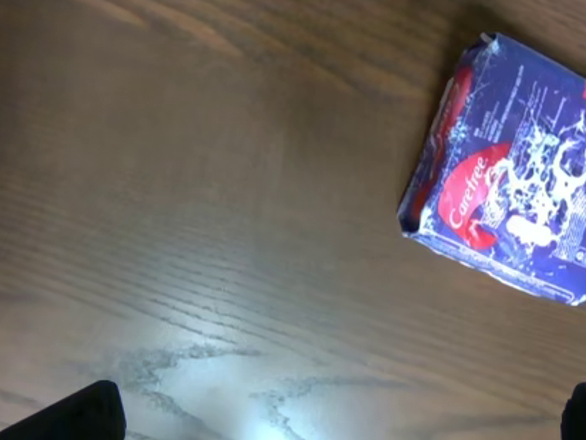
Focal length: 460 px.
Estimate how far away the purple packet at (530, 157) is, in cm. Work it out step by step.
Actual span: about 12.6 cm
Edges: (486, 273), (565, 69)
Span in pixels = sqrt((565 - 486)^2 + (273 - 69)^2) = 219 px
Depth = focal length * actual span / span in pixels = 460 * 12.6 / 219 = 26.5 cm
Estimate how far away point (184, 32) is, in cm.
28.6
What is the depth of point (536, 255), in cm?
27.0
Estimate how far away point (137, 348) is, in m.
0.30
